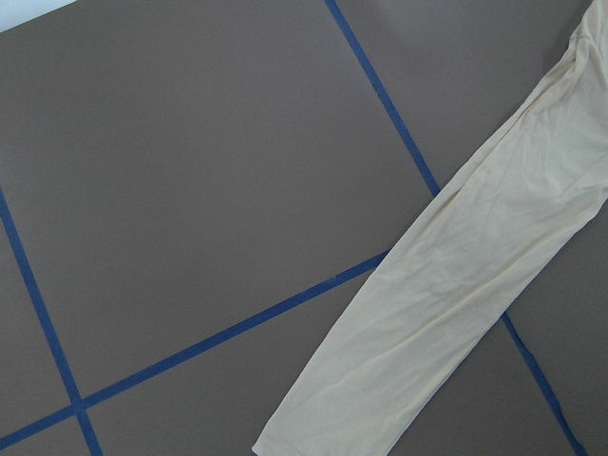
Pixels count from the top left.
<question>between the point at (x=217, y=417) and the point at (x=185, y=28) which is further from camera</question>
<answer>The point at (x=185, y=28)</answer>
<question>Find the distance between the point at (x=148, y=25) and the point at (x=452, y=324). I need it in centimetres.</question>
<answer>44.3 centimeters</answer>
<question>If I'm looking through this camera, how far away is the point at (x=290, y=264)? I need it in centimetres.</question>
<answer>43.3 centimeters</answer>
<question>Please give distance of the point at (x=239, y=295) from the point at (x=290, y=264). I need it in centimetres.</question>
<answer>5.7 centimeters</answer>
